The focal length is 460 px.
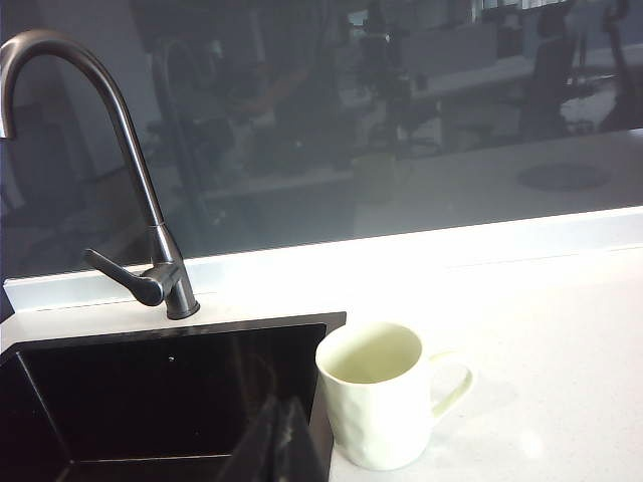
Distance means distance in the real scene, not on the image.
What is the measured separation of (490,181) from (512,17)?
0.692 ft

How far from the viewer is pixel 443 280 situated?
64.8 cm

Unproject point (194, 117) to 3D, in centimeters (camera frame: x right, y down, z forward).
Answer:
(-19.0, -17.4, 65.5)

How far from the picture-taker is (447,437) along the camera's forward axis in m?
0.392

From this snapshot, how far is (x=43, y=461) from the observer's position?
23.63 inches

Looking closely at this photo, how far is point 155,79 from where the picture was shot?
64.0 cm

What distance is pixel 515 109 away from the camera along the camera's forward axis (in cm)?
61.8

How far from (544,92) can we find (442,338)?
1.165 feet

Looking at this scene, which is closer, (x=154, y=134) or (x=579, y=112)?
(x=579, y=112)

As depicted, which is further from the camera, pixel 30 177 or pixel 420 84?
pixel 30 177

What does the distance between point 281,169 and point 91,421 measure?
442 mm

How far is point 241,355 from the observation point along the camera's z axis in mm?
589

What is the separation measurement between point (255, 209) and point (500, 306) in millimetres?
373

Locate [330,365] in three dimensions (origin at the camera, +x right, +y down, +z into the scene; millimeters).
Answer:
(2, 107, 389)

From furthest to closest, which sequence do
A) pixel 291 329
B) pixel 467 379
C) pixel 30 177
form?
pixel 30 177, pixel 291 329, pixel 467 379

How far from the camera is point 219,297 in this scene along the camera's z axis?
0.718 metres

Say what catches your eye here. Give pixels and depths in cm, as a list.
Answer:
- mug (382, 407): 34.1 cm

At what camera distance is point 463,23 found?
0.586m
